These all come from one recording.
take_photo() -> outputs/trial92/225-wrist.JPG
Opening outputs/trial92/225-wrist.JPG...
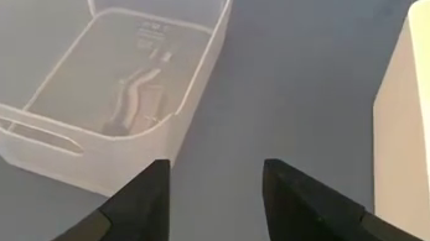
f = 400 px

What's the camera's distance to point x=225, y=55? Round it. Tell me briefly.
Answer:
Approximately 33 cm.
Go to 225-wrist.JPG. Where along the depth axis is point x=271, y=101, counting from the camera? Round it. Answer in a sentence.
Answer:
Its depth is about 31 cm.
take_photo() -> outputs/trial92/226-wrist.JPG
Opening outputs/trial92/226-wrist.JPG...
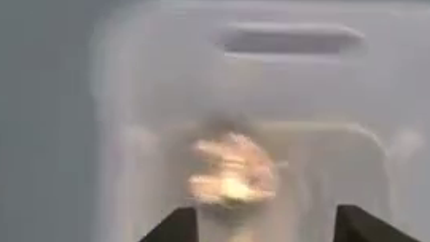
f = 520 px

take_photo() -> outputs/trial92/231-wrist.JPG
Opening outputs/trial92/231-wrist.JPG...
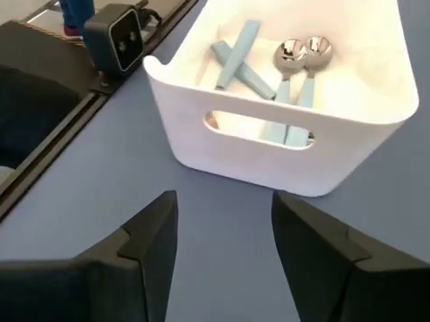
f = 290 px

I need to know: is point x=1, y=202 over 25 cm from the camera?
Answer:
no
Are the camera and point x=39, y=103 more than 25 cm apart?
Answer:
yes
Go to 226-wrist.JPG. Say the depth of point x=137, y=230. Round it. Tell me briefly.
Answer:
Somewhere near 23 cm.
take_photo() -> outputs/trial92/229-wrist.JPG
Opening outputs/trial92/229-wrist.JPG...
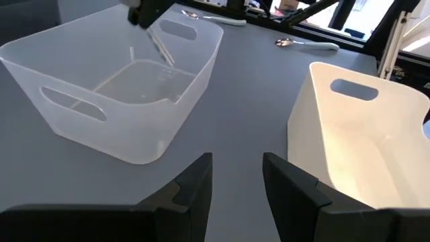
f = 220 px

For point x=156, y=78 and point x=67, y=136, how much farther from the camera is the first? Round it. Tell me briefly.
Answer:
By about 10 cm.
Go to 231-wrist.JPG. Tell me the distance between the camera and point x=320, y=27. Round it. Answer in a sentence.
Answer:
That's 29 cm.
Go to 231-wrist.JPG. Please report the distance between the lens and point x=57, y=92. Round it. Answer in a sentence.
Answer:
It's about 64 cm away.
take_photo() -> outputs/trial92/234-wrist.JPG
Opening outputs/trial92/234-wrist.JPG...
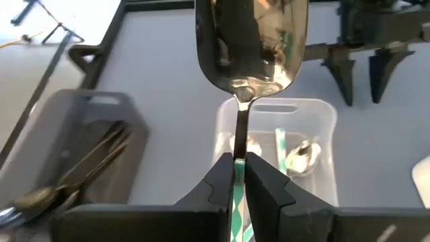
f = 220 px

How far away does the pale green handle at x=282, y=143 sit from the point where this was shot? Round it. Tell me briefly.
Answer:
About 32 cm from the camera.
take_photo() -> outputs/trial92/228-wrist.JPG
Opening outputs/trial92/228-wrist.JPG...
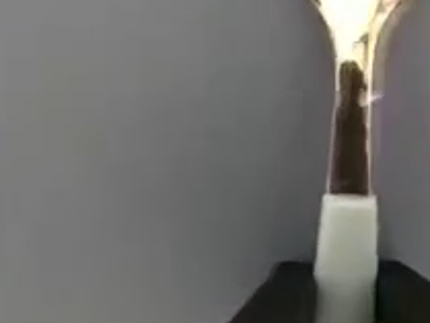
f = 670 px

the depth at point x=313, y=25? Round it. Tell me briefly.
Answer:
Looks like 9 cm.
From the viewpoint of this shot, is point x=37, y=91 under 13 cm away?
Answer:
yes
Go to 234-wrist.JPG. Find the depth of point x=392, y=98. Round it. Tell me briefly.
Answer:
Roughly 34 cm.
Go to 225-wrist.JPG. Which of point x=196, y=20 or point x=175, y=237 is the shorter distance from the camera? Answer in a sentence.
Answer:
Point x=175, y=237 is closest.
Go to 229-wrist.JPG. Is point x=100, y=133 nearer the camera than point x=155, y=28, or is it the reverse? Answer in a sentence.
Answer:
It looks like point x=100, y=133 is nearer.
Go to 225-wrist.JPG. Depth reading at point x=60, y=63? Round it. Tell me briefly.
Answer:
Somewhere near 32 cm.
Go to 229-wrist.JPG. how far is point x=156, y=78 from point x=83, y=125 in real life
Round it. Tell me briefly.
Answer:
About 14 cm.
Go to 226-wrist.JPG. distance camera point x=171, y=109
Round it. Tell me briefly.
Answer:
Looks like 24 cm.
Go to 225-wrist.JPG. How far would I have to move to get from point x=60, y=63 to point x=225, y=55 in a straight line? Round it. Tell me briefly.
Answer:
roughly 14 cm
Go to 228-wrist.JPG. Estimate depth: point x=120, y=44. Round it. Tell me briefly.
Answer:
9 cm from the camera.
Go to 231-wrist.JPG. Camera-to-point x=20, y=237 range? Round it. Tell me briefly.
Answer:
Looks like 18 cm.
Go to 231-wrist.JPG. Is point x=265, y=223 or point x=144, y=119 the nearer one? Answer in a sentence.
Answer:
I'd say point x=265, y=223.
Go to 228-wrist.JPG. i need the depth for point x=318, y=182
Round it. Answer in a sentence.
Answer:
It's 9 cm away.
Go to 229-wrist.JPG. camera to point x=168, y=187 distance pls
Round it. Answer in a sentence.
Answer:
It's roughly 7 cm from the lens.
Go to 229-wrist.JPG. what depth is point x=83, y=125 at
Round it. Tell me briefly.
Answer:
19 cm, roughly.
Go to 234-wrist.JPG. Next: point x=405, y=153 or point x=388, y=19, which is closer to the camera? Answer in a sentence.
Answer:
Point x=388, y=19 is in front.
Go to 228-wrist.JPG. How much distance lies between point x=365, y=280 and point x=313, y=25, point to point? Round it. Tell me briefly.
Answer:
Looks like 4 cm.
